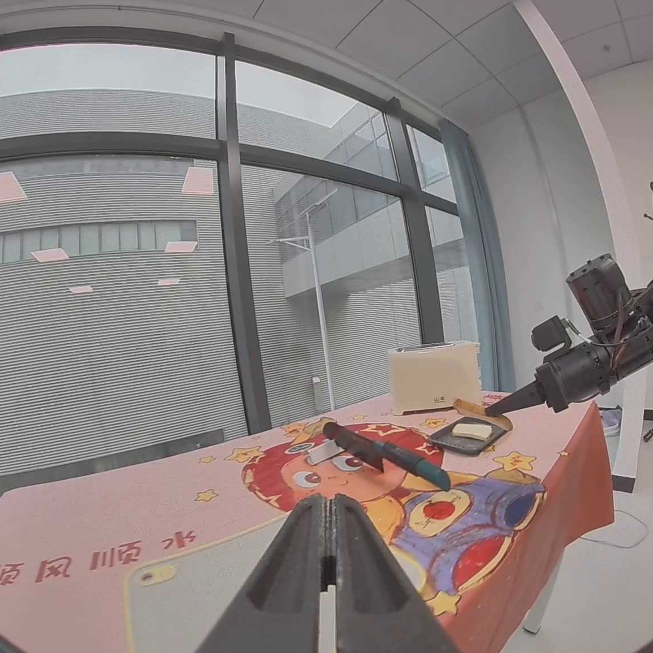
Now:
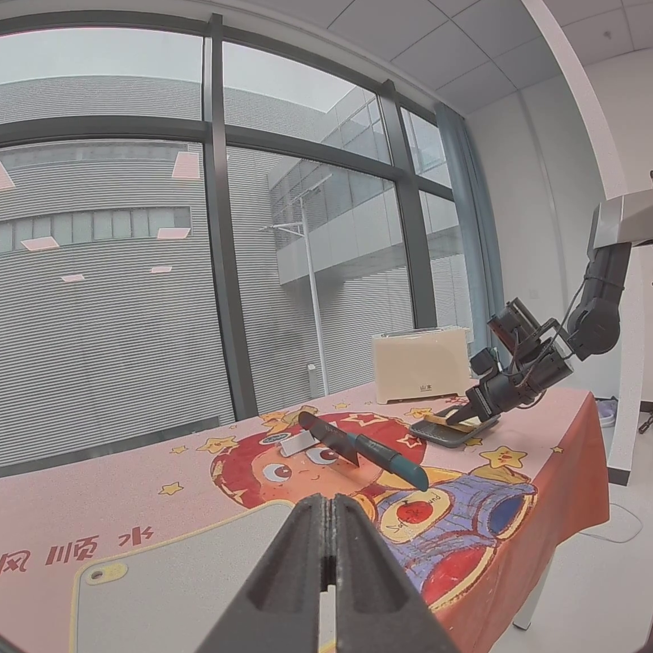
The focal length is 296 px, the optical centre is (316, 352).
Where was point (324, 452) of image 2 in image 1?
[349, 459]
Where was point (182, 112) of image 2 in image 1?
[195, 129]
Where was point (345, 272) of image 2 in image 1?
[350, 285]
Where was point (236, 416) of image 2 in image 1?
[250, 427]
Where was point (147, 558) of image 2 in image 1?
[194, 560]
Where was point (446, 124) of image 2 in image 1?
[451, 140]
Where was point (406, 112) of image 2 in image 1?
[411, 129]
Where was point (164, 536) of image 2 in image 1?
[207, 539]
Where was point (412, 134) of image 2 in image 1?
[417, 149]
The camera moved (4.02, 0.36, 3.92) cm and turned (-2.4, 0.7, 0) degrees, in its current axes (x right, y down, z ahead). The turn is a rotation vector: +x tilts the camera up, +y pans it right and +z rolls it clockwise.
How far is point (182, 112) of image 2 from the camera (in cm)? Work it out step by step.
In image 1: (195, 129)
Lens distortion: too large to triangulate
Estimated depth ~ 119.2 cm
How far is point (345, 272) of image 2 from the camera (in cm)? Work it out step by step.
In image 1: (350, 285)
Lens distortion: small
Without the rotation = (350, 285) rotated by (2.4, -0.7, 0) degrees = (347, 272)
Parallax in x = 347 - 345 = 2 px, too small to triangulate
Estimated depth ~ 174.0 cm
